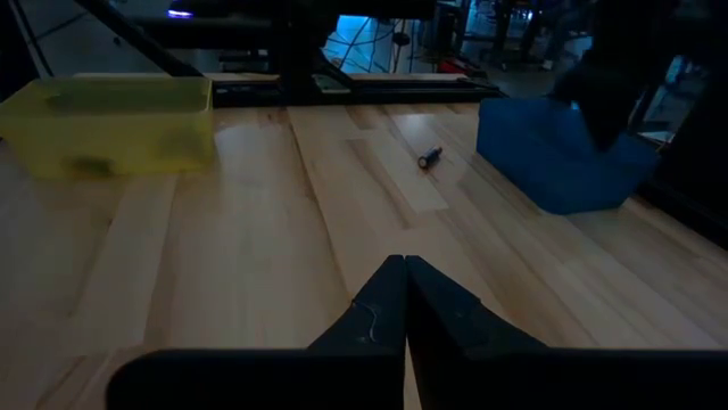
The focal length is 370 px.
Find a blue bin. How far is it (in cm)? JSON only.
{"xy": [575, 178], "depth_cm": 36.3}
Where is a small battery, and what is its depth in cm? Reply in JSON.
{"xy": [425, 161], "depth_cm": 45.3}
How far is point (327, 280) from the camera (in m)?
0.29
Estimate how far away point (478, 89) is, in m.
0.70
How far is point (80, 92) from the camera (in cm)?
43.7
